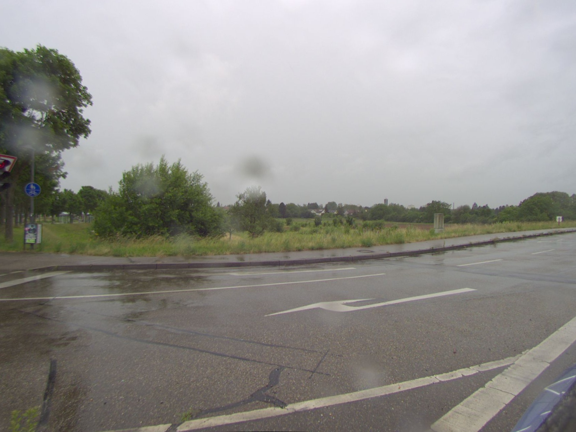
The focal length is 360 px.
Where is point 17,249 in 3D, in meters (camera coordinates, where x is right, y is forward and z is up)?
(-12.21, 15.53, -1.46)

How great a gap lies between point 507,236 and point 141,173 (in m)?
23.0

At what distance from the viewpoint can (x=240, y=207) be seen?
158ft

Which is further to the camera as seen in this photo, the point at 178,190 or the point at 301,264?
the point at 178,190

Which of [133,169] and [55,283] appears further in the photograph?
[133,169]

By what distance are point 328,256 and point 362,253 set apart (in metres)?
1.57

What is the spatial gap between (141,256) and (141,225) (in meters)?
9.16

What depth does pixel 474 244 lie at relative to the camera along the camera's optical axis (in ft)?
61.9

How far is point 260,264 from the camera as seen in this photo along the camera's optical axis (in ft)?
38.7

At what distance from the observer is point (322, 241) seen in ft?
55.4

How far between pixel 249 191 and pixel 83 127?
101 feet

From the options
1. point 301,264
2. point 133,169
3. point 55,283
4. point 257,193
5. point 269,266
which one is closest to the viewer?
point 55,283

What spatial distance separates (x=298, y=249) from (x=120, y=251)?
22.9 feet

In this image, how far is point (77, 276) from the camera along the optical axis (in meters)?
9.43

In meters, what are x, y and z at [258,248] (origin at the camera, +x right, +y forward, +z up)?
(-1.19, 14.21, -1.26)

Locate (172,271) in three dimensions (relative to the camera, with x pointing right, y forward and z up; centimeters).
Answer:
(-337, 1023, -157)

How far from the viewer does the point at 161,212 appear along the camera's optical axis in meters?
21.3

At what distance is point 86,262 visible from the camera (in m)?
11.1

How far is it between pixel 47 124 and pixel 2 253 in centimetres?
594

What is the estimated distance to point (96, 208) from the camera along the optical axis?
73.2 ft

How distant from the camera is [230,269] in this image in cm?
1076

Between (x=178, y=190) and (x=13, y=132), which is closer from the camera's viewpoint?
(x=13, y=132)

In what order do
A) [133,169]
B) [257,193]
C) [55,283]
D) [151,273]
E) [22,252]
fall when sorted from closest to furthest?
[55,283] → [151,273] → [22,252] → [133,169] → [257,193]
